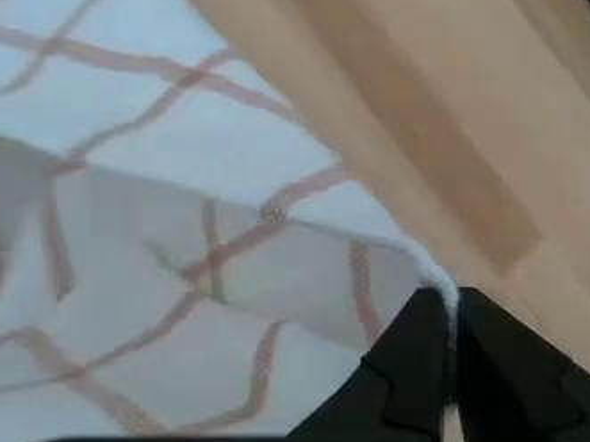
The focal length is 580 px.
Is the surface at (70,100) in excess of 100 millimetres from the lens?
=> Yes
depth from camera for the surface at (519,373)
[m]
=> Around 0.067 metres
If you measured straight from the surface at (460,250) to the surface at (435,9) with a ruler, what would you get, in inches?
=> Around 4.8 inches
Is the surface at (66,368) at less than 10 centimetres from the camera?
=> No
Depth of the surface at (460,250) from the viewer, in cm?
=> Around 27.5 centimetres
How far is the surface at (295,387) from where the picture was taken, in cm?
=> Around 23.8 centimetres
